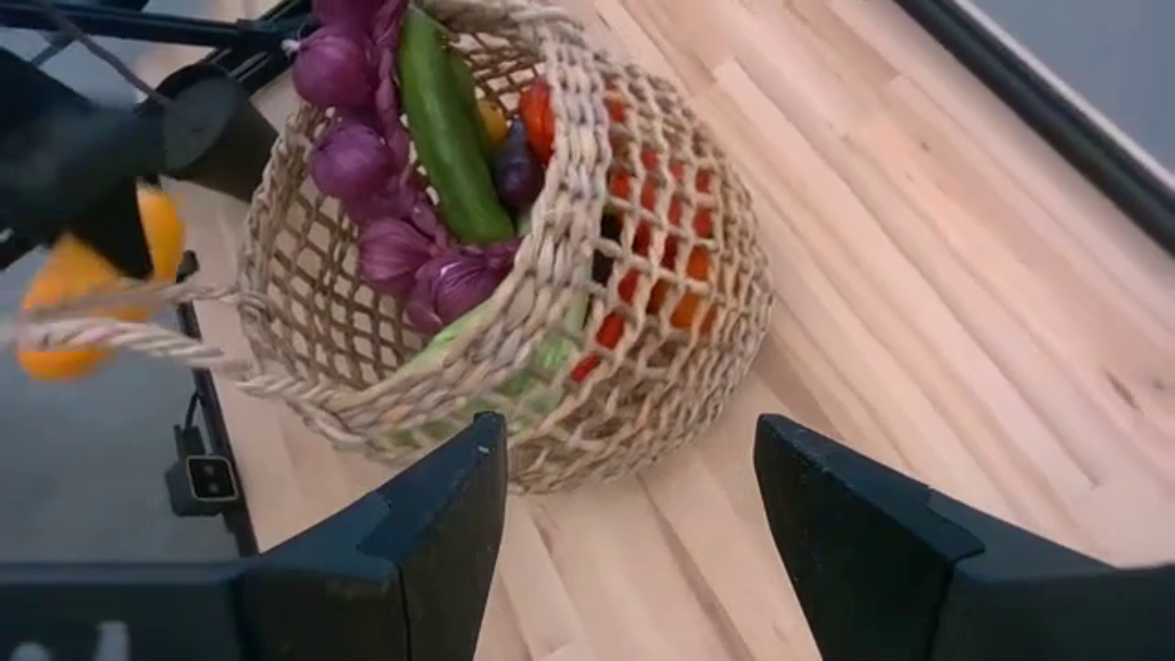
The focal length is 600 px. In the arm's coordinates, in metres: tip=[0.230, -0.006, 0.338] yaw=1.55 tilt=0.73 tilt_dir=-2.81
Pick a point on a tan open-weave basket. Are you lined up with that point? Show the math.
Tan open-weave basket: pixel (593, 428)
Spot straight below the gripper: (739, 505)
Error right in the image ≈ -0.065 m
Error up in the image ≈ 0.034 m
Image right, in the arm's axes = (cos(yaw), sin(yaw)) = (cos(1.55), sin(1.55)) = (0.021, 1.000)
Image up, in the arm's axes = (-sin(yaw), cos(yaw)) = (-1.000, 0.021)
Move = error right × image right + error up × image up = -0.065 × (0.021, 1.000) + 0.034 × (-1.000, 0.021) = (-0.035, -0.064) m
Target = tip + move = (0.230, -0.006) + (-0.035, -0.064) = (0.195, -0.070) m
Distance to move = √((-0.035)² + (-0.064)²) = 0.073 m
Lined up (within 0.02 m)? 0.073 ≥ 0.02, so no
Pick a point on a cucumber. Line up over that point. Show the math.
Cucumber: pixel (443, 129)
Spot straight below the gripper: (739, 505)
Error right in the image ≈ -0.155 m
Error up in the image ≈ 0.222 m
Image right, in the arm's axes = (cos(yaw), sin(yaw)) = (cos(1.55), sin(1.55)) = (0.021, 1.000)
Image up, in the arm's axes = (-sin(yaw), cos(yaw)) = (-1.000, 0.021)
Move = error right × image right + error up × image up = -0.155 × (0.021, 1.000) + 0.222 × (-1.000, 0.021) = (-0.225, -0.150) m
Target = tip + move = (0.230, -0.006) + (-0.225, -0.150) = (0.005, -0.156) m
Distance to move = √((-0.225)² + (-0.150)²) = 0.270 m
Already lined up (within 0.02 m)? 0.270 ≥ 0.02, so no
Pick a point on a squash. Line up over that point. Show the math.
Squash: pixel (76, 272)
Spot straight below the gripper: (739, 505)
Error right in the image ≈ -0.314 m
Error up in the image ≈ 0.108 m
Image right, in the arm's axes = (cos(yaw), sin(yaw)) = (cos(1.55), sin(1.55)) = (0.021, 1.000)
Image up, in the arm's axes = (-sin(yaw), cos(yaw)) = (-1.000, 0.021)
Move = error right × image right + error up × image up = -0.314 × (0.021, 1.000) + 0.108 × (-1.000, 0.021) = (-0.115, -0.312) m
Target = tip + move = (0.230, -0.006) + (-0.115, -0.312) = (0.115, -0.318) m
Distance to move = √((-0.115)² + (-0.312)²) = 0.333 m
Already lined up (within 0.02 m)? 0.333 ≥ 0.02, so no
